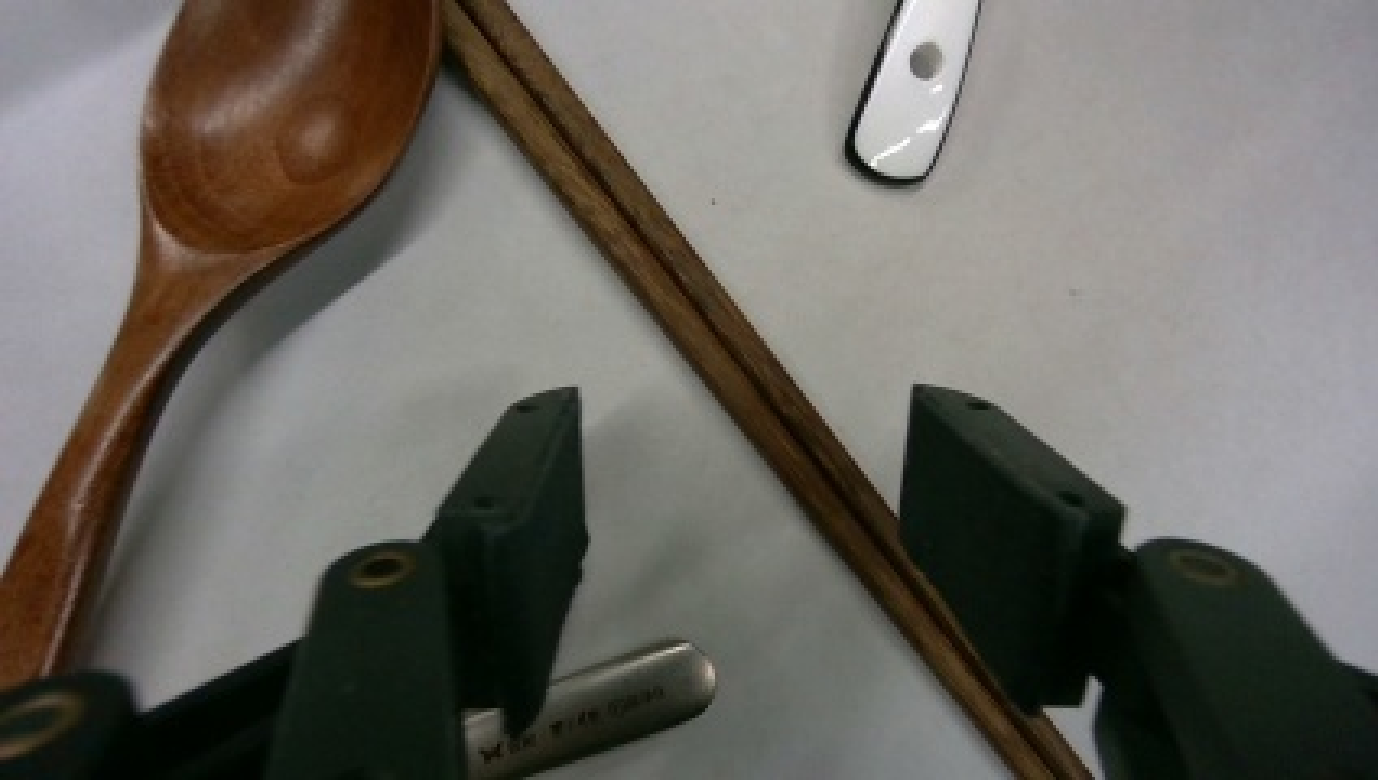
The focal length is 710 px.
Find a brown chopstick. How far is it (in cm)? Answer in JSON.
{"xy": [547, 121], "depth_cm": 12.2}
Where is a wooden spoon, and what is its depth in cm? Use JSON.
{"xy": [294, 79], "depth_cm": 10.6}
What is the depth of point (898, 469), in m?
0.13
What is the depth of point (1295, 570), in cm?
13.4
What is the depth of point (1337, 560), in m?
0.14
